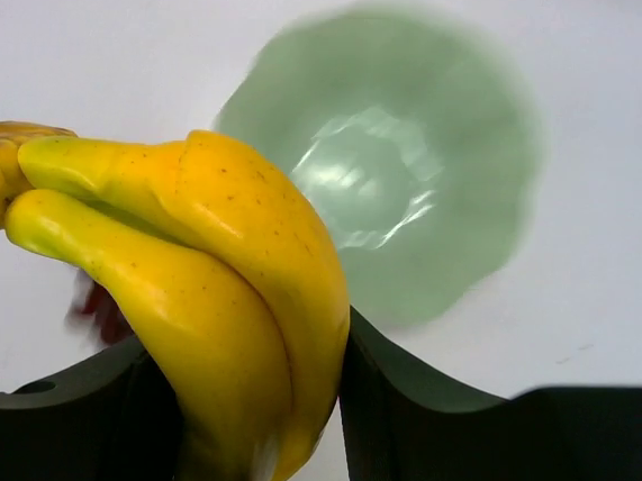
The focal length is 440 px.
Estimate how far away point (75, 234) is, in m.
0.089
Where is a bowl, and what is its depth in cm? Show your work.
Pixel: (394, 115)
Endpoints: (303, 19), (497, 269)
Size in pixels = √((497 - 303)² + (269 - 19)²) = 316 px
Real size ≈ 26.7 cm
Distance = focal length × real size / size in pixels = 440 × 26.7 / 316 = 37.2 cm
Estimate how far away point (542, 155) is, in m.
0.368
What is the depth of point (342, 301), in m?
0.107
